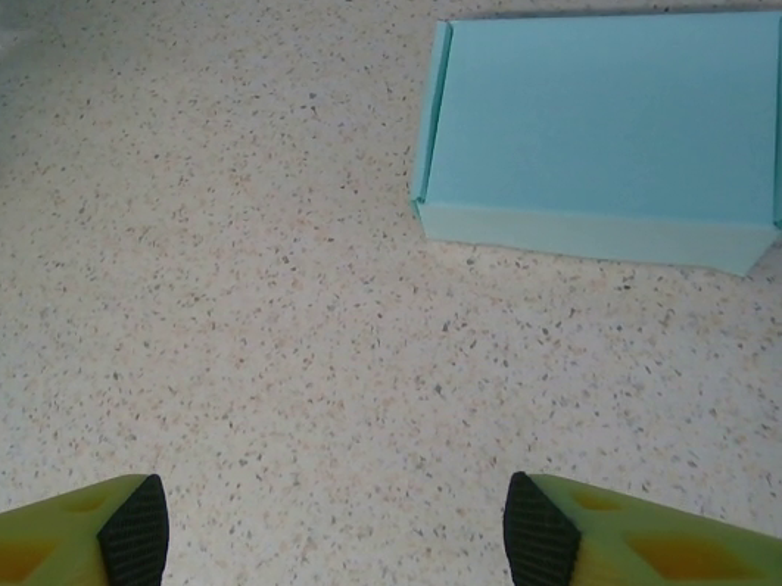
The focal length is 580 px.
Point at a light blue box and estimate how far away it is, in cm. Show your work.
Pixel: (611, 136)
Edges: (603, 16), (603, 258)
Apparent size = 258 - 16 = 242 px
Real size ~ 11.3 cm
Depth = focal length * real size / apparent size = 580 * 11.3 / 242 = 27.1 cm
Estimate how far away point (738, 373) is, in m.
0.252
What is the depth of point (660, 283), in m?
0.271
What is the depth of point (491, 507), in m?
0.267
